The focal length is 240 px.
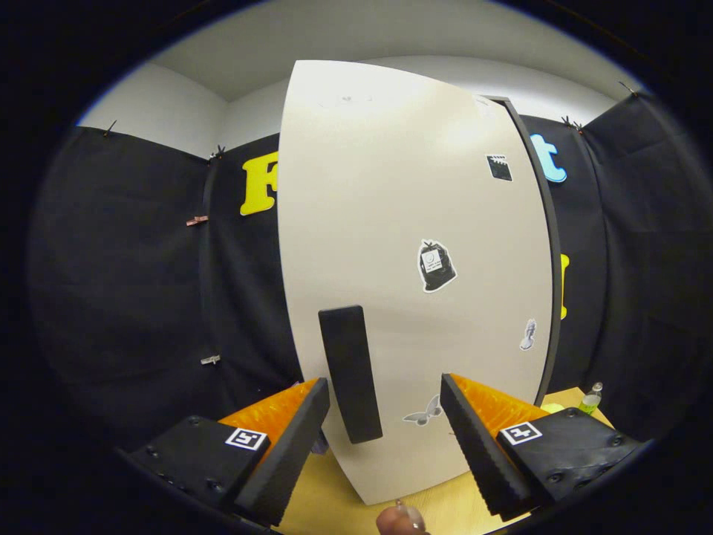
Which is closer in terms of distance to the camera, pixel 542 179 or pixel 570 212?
pixel 542 179

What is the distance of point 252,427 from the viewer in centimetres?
8.0

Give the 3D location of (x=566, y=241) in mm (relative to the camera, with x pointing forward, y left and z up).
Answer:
(645, -763, 121)

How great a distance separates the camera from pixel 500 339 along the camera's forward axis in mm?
243

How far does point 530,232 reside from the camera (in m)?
0.248

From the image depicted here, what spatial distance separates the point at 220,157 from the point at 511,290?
1.273 m

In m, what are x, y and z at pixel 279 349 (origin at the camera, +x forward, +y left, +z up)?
(0.835, 0.295, -0.346)

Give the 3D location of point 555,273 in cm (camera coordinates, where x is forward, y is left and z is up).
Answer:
(25.2, -27.1, -0.5)

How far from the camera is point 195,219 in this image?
0.873 meters

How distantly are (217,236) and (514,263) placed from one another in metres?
1.019

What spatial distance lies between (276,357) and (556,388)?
3.895ft

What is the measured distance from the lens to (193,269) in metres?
0.856

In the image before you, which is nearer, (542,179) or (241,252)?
(542,179)

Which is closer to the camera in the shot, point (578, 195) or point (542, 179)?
point (542, 179)

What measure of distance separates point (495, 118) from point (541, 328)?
355mm

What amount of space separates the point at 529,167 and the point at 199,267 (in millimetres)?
1117

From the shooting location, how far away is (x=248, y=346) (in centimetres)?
86.0

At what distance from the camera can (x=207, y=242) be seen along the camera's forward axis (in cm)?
90.1

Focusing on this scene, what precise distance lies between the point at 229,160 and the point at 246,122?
31.4 cm

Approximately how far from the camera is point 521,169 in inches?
9.77

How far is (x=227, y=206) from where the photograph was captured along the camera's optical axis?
0.895 m
